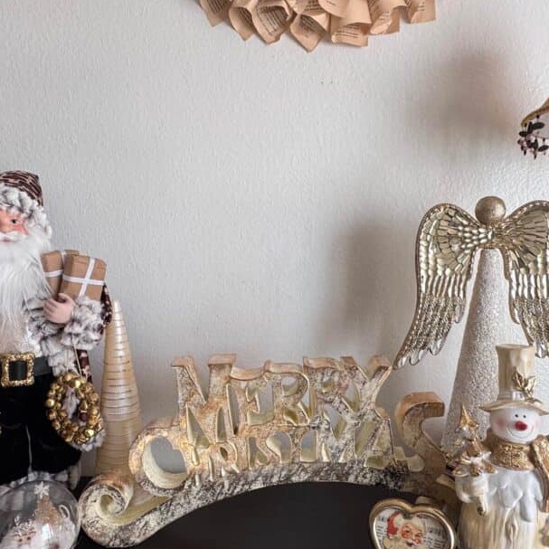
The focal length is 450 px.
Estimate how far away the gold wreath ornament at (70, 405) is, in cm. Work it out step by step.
Endpoints: (72, 371), (73, 447)
True size ≈ 11.6 cm
Size in the image = √((73 − 72)² + (447 − 371)²) = 76 px
Depth = focal length × true size / size in the image = 450 × 11.6 / 76 = 68.7 cm
